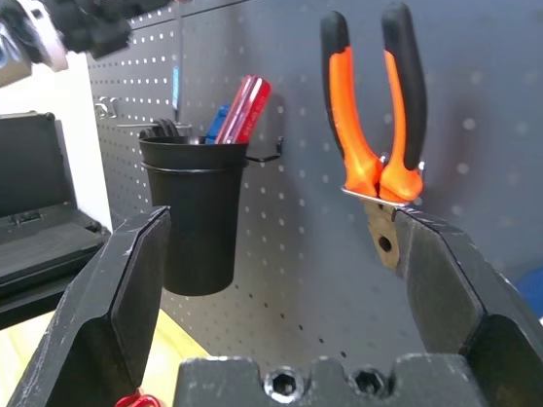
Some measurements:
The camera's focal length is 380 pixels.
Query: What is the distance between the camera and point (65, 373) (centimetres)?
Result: 6.6
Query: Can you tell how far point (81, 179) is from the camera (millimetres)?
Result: 1304
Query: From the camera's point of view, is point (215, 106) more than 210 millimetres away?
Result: yes
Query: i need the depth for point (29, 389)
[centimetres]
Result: 6.2
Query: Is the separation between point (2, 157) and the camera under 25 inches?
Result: no
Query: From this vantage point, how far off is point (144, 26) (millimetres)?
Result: 455
